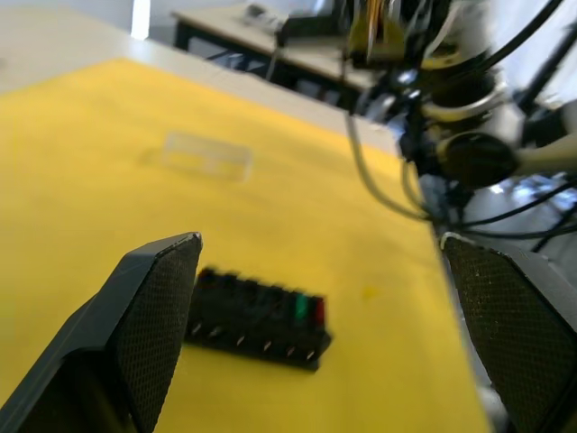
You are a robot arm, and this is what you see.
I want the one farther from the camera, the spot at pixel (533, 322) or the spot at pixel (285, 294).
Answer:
the spot at pixel (285, 294)
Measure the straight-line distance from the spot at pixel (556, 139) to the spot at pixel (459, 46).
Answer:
0.141 m
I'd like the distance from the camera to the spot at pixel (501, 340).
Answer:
0.074 m
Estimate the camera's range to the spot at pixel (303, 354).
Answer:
0.224 m
